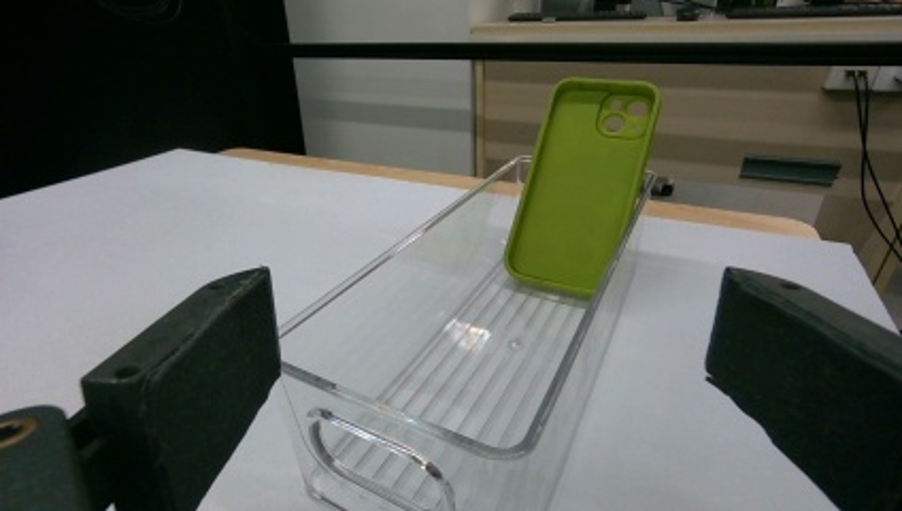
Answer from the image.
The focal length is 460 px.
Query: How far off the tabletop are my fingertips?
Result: approximately 11.3 cm
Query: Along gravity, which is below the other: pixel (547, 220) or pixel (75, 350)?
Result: pixel (75, 350)
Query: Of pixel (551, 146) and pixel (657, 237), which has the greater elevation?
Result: pixel (551, 146)
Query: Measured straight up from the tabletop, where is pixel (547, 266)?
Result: approximately 1.6 cm
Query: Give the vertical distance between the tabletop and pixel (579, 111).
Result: approximately 10.5 cm
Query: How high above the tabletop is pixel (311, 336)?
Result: approximately 6.3 cm
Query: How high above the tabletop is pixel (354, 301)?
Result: approximately 6.3 cm
